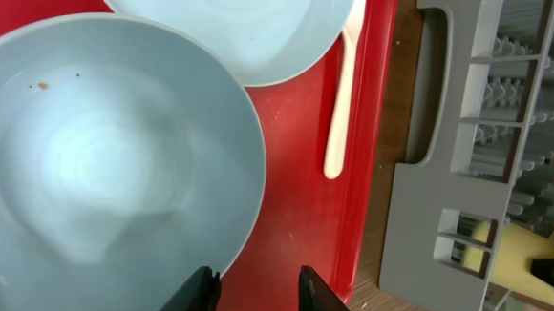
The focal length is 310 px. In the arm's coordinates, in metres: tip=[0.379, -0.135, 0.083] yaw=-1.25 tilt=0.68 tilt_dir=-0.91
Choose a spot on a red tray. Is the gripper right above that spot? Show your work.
Red tray: pixel (309, 225)
Where the gripper would land: (154, 203)
Gap right in the picture ≈ 0.130 m
Gap up in the picture ≈ -0.049 m
Picture right, in the arm's axes = (cos(yaw), sin(yaw)) = (cos(-1.25), sin(-1.25)) = (0.315, -0.949)
Picture up, in the arm's axes = (-sin(yaw), cos(yaw)) = (0.949, 0.315)
Move = gap right * picture right + gap up * picture up = 0.130 * (0.315, -0.949) + (-0.049) * (0.949, 0.315) = (-0.006, -0.139) m
Target = tip + move = (0.379, -0.135) + (-0.006, -0.139) = (0.373, -0.274) m
Distance to move = sqrt((-0.006)^2 + (-0.139)^2) = 0.139 m
Lined up (within 0.02 m)? 0.139 >= 0.02, so no
